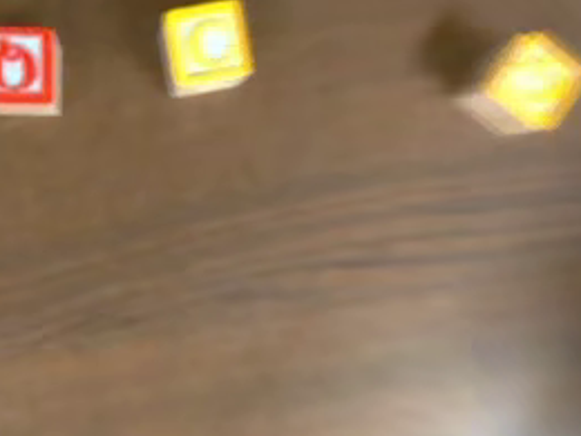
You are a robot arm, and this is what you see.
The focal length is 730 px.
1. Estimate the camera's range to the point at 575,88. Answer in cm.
40 centimeters
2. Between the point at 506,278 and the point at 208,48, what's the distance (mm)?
189 millimeters
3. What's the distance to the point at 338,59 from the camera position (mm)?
369 millimeters
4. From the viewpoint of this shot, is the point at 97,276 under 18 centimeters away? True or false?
false
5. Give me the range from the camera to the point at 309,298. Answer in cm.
36 centimeters
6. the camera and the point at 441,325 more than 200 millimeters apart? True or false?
true
